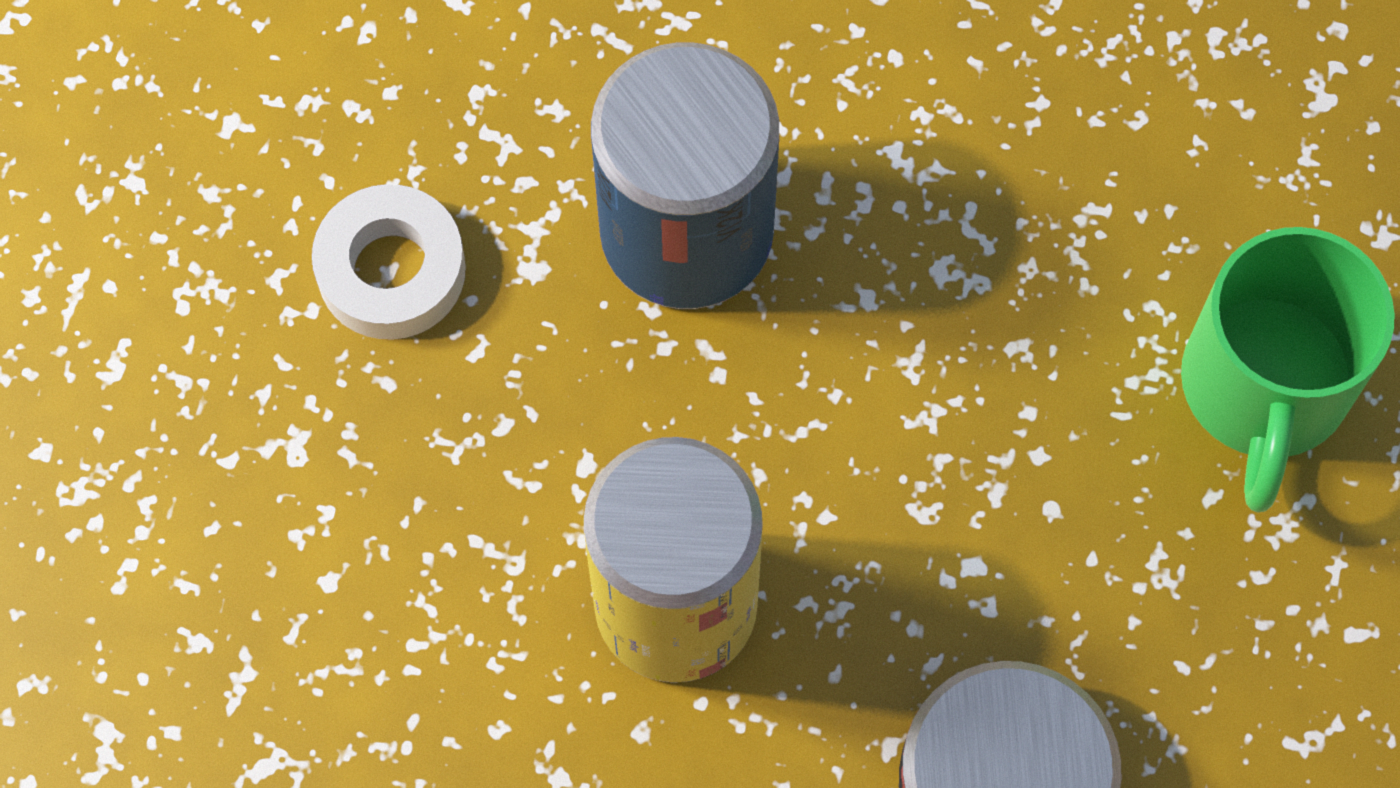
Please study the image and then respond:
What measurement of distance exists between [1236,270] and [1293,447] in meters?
0.080

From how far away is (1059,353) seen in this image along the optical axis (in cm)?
120.4

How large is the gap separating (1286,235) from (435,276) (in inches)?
13.73

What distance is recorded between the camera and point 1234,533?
46.36 inches

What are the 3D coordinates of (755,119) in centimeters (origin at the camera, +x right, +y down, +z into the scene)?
(2.2, -10.7, 111.9)

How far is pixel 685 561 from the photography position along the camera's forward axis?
41.23 inches

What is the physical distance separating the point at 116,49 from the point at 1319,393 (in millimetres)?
536

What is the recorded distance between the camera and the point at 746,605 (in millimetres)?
1098

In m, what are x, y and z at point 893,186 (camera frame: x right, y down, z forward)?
(0.083, -0.089, 1.230)

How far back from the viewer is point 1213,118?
48.82 inches

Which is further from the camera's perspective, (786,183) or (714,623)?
(786,183)

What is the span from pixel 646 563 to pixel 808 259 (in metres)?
0.219

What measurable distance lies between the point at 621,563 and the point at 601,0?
317 mm

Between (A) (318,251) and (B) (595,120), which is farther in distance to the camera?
(A) (318,251)

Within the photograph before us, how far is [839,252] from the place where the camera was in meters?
1.219

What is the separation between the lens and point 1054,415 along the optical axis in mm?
1195

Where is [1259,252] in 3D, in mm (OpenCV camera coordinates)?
(225, -57, 1151)

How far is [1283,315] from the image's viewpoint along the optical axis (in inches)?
47.45

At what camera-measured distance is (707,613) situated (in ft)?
3.485

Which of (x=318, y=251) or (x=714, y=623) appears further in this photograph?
(x=318, y=251)

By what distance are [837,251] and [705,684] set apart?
197 mm
